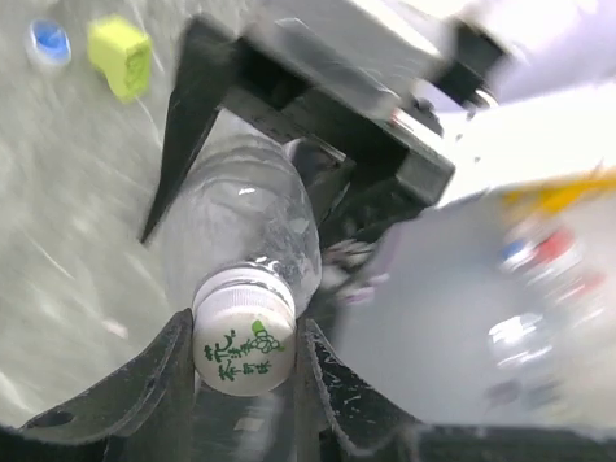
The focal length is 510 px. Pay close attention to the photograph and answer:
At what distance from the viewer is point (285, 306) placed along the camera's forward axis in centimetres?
14.0

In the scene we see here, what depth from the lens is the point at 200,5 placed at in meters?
0.534

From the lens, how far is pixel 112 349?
13.75 inches

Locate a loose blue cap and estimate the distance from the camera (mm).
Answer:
(48, 42), 385 mm

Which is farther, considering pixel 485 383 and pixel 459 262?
pixel 459 262

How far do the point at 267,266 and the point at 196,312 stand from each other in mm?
28

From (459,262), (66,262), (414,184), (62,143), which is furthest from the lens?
(459,262)

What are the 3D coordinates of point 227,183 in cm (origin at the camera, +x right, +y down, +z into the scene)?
(-2.9, -1.7, 18.4)

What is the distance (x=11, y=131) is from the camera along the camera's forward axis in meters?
0.355

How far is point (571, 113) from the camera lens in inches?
14.64

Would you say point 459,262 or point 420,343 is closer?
point 420,343

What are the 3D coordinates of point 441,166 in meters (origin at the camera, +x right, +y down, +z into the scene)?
(0.047, -0.022, 0.186)

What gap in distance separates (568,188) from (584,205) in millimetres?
62

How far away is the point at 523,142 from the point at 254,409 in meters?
0.349

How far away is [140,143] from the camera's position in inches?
16.77

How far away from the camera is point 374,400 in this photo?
8.8cm

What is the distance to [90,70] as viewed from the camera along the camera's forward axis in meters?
0.417

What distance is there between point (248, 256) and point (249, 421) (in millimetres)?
90

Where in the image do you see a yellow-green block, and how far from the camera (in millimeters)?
[121,56], 397 millimeters
